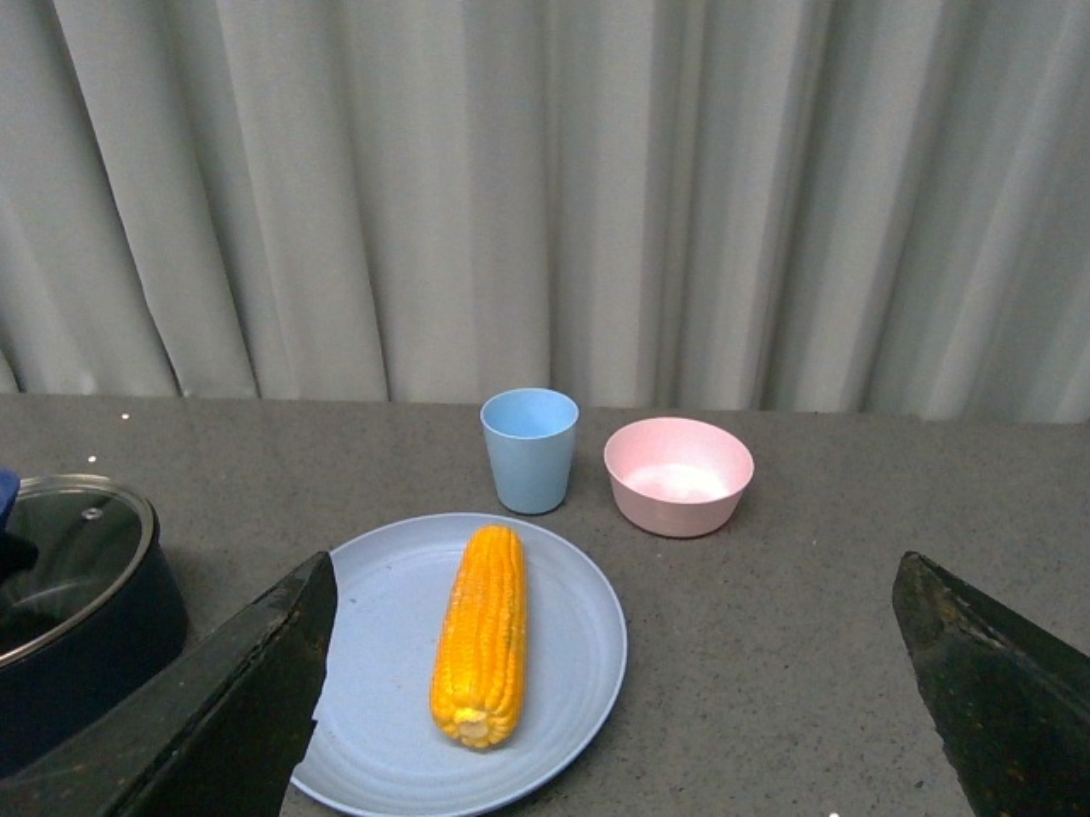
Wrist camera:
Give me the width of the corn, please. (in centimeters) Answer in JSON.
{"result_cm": 5.1}
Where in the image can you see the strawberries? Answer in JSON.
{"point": null}
